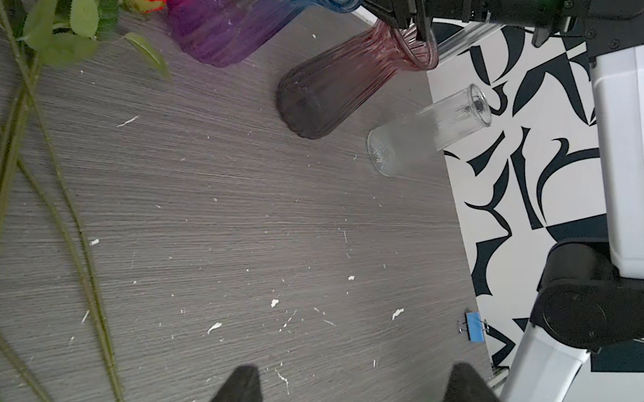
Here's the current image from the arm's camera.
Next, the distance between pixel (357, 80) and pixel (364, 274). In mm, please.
269 millimetres

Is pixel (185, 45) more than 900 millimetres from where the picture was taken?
no

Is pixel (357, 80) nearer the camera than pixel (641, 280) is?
no

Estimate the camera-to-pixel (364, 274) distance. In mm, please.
556 millimetres

